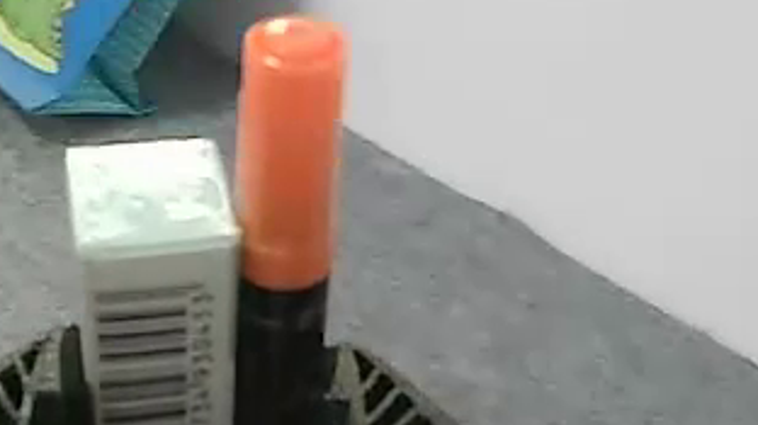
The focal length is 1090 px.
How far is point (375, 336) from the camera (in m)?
0.475
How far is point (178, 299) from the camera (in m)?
0.113
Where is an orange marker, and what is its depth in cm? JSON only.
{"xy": [290, 161], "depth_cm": 10.8}
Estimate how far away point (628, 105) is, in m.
0.517
